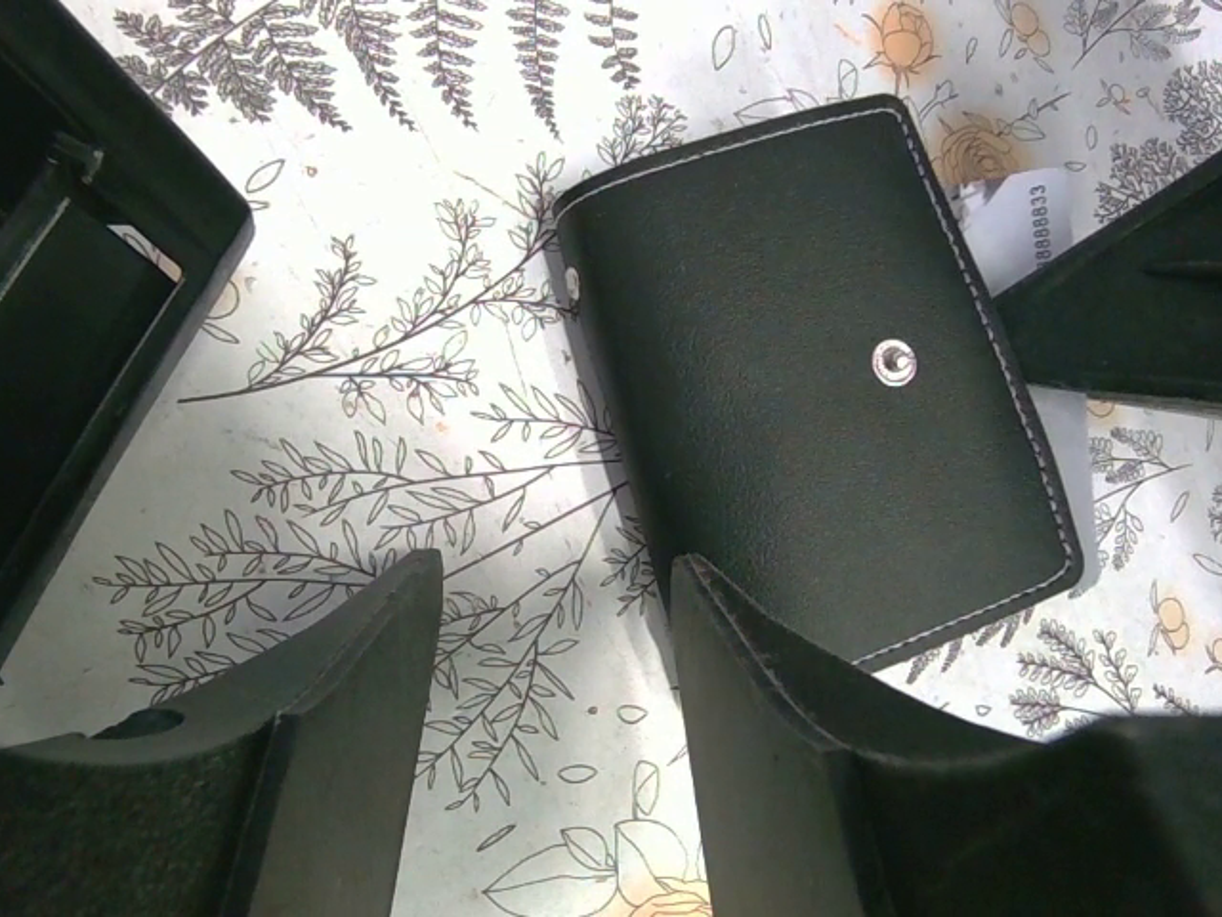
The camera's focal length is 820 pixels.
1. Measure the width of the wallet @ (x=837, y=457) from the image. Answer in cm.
7.7 cm
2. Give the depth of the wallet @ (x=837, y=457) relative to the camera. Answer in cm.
15.3 cm
